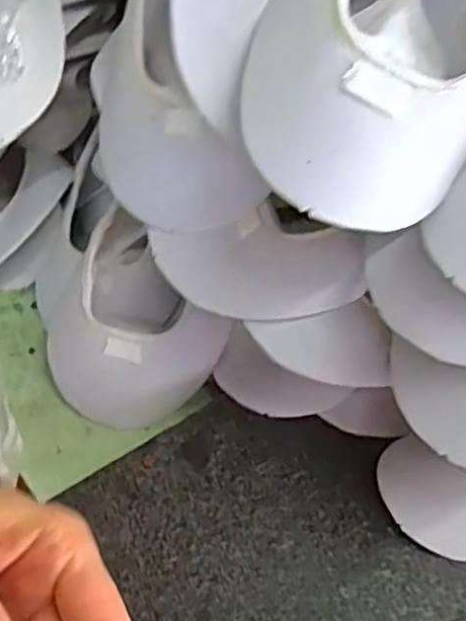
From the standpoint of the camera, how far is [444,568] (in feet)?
1.21

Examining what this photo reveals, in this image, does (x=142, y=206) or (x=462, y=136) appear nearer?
(x=462, y=136)

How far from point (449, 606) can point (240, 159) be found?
0.843 ft

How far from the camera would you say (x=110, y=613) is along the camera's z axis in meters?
0.20

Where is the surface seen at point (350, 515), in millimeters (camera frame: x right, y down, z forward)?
(67, 118, 380)

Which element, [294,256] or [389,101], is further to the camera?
[294,256]

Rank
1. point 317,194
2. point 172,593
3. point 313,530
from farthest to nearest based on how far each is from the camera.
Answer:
point 313,530
point 172,593
point 317,194

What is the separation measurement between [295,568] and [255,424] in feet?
0.29

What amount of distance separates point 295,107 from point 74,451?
0.23 m

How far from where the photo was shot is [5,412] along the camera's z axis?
400 millimetres

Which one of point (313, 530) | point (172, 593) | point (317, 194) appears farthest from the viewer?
point (313, 530)

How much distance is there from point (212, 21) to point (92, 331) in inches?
7.08

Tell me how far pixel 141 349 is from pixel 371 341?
0.457 ft

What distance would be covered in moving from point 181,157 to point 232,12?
0.213 feet

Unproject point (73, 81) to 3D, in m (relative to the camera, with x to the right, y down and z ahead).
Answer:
(-0.106, -0.145, 0.459)

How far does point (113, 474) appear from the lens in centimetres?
37.2

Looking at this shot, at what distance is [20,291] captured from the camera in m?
0.47

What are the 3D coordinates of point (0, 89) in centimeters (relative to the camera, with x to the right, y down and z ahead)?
(-13.0, -12.0, 38.3)

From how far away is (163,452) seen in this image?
1.264ft

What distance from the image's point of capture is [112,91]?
1.218ft

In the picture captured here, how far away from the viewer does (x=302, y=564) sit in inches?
14.04

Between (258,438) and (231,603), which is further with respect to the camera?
(258,438)

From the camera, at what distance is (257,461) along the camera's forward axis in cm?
39.1
